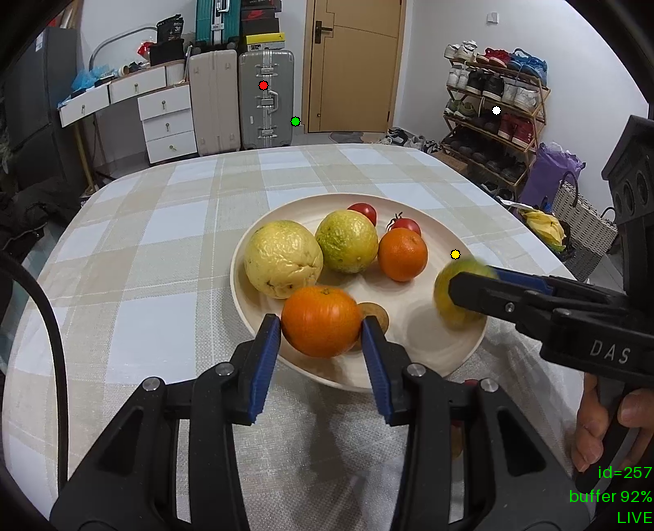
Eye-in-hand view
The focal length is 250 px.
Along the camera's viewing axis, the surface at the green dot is 225.3 cm out.
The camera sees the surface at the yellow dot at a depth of 23.8 cm.
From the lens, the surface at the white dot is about 124.3 cm away.
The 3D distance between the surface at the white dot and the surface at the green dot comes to 185.6 cm.
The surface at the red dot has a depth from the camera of 145.3 cm.
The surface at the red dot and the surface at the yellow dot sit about 179.7 cm from each other.
